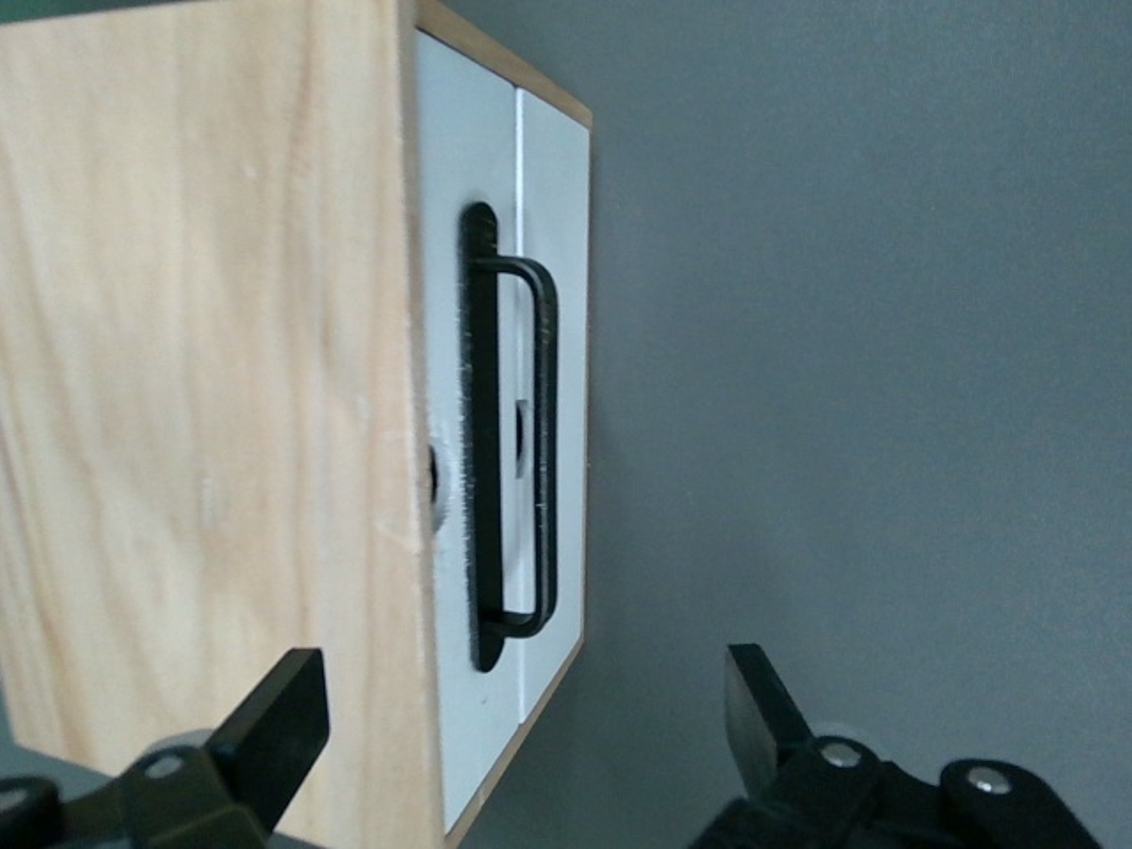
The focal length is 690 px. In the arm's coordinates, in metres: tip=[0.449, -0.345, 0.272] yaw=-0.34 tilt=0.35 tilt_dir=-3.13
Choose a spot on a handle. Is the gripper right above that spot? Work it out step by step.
Handle: pixel (497, 623)
Where the gripper would land: (701, 442)
Offset right in the image ~ -0.067 m
Offset up in the image ~ -0.052 m
Image right, in the arm's axes = (cos(yaw), sin(yaw)) = (cos(-0.34), sin(-0.34)) = (0.943, -0.333)
Image up, in the arm's axes = (-sin(yaw), cos(yaw)) = (0.333, 0.943)
Move = offset right * image right + offset up * image up = -0.067 * (0.943, -0.333) + (-0.052) * (0.333, 0.943) = (-0.080, -0.027) m
Goal = tip + move = (0.449, -0.345) + (-0.080, -0.027) = (0.369, -0.372) m
Length of the move = sqrt((-0.080)**2 + (-0.027)**2) = 0.084 m
Lined up (within 0.02 m)? 0.084 >= 0.02, so no
